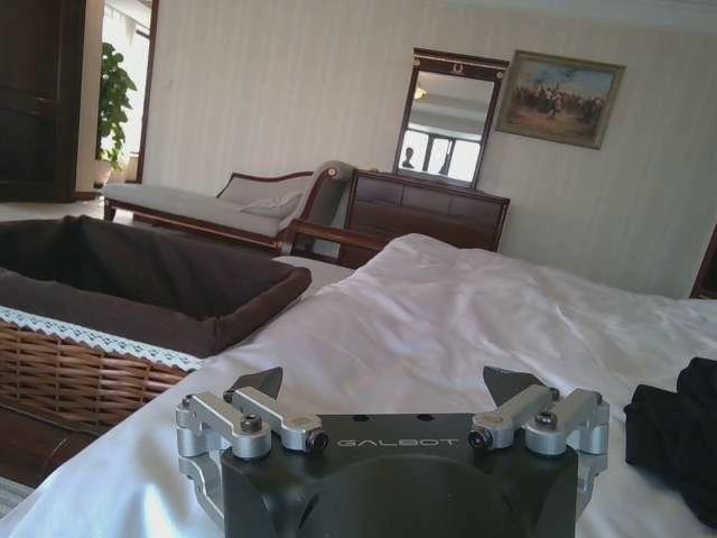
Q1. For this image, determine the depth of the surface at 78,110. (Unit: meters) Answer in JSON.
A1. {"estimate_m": 4.18}

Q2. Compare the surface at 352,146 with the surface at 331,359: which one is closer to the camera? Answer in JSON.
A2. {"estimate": "surface at 331,359"}

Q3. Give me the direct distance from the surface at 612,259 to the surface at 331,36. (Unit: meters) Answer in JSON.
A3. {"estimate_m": 2.85}

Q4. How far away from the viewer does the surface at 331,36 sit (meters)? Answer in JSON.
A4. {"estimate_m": 3.57}

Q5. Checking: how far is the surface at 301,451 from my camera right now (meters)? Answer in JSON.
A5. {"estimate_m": 0.13}

